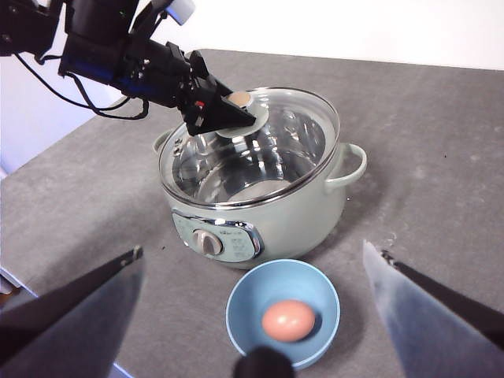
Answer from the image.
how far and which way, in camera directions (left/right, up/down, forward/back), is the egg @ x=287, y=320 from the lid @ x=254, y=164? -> right by 3.7 centimeters; down by 17.8 centimeters; back by 18.7 centimeters
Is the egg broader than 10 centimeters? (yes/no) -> no
